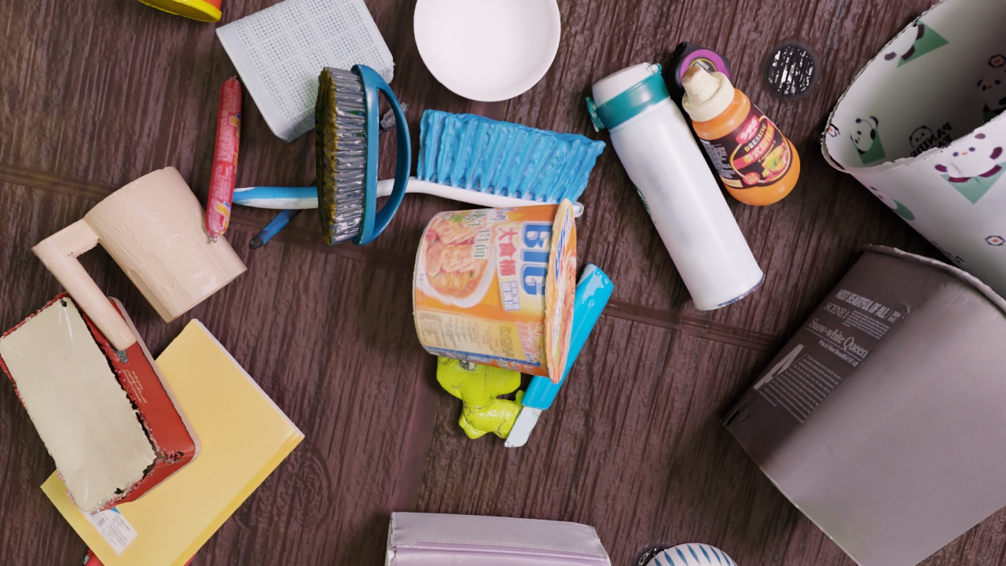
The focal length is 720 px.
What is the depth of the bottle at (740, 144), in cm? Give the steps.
Edges: (682, 75), (791, 190)
Real size across the line of sight ≈ 13.6 cm
Size in the image = sqrt((791 - 682)^2 + (190 - 75)^2) = 158 px
Distance = focal length * real size / size in the image = 720 * 13.6 / 158 = 62.0 cm
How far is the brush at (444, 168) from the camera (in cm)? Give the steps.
Edges: (235, 189), (579, 196)
Real size across the line of sight ≈ 29.5 cm
Size in the image = sqrt((579 - 235)^2 + (196 - 189)^2) = 344 px
Distance = focal length * real size / size in the image = 720 * 29.5 / 344 = 61.7 cm
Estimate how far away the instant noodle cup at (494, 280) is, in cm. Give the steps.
Edges: (550, 204), (551, 381)
Real size across the line of sight ≈ 14.6 cm
Size in the image = sqrt((551 - 550)^2 + (381 - 204)^2) = 177 px
Distance = focal length * real size / size in the image = 720 * 14.6 / 177 = 59.4 cm
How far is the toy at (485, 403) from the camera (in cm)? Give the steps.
Edges: (436, 379), (521, 379)
Real size across the line of sight ≈ 7.9 cm
Size in the image = 521 - 436 = 85 px
Distance = focal length * real size / size in the image = 720 * 7.9 / 85 = 66.9 cm
